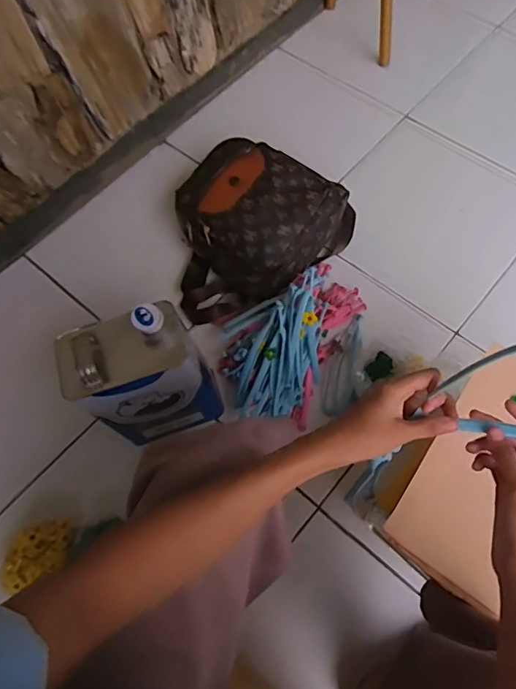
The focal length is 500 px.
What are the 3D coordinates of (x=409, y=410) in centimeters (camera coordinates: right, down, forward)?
(13.3, 5.7, 42.2)

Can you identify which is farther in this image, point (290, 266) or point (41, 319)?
point (41, 319)

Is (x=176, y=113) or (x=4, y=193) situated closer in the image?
(x=4, y=193)

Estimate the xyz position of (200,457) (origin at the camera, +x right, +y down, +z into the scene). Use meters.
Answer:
(-0.046, 0.097, 0.437)

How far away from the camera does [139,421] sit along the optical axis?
773 millimetres

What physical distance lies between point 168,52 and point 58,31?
23.0cm

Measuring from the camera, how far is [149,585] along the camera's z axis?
352 mm

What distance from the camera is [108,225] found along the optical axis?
3.696 feet

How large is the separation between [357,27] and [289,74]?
0.26 metres

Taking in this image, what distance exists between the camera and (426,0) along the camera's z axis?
1.41 metres

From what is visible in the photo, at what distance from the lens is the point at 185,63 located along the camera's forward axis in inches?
43.48

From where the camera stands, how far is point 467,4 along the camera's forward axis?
4.511ft

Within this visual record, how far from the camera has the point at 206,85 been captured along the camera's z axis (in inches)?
45.77

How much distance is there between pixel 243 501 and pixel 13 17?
2.867 ft

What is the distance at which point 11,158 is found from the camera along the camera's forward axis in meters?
0.97

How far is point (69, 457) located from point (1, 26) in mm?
697

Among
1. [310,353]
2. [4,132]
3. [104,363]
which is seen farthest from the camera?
[4,132]

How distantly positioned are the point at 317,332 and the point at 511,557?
0.53 m

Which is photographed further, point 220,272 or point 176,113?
point 176,113

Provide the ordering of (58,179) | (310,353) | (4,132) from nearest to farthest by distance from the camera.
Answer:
1. (310,353)
2. (4,132)
3. (58,179)

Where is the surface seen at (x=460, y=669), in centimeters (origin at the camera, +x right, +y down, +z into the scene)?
(16.2, 25.8, 37.8)

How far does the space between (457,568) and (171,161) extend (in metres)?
0.98

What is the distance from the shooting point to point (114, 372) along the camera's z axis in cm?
72.4
